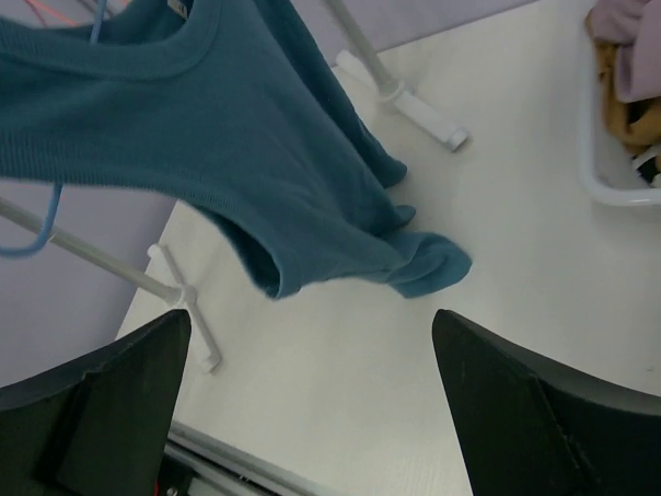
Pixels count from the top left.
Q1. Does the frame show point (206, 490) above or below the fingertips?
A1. below

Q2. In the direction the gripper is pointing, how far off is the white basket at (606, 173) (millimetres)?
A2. 210

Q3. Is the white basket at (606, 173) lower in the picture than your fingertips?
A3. no

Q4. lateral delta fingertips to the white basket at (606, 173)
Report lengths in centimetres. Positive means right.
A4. 25.2

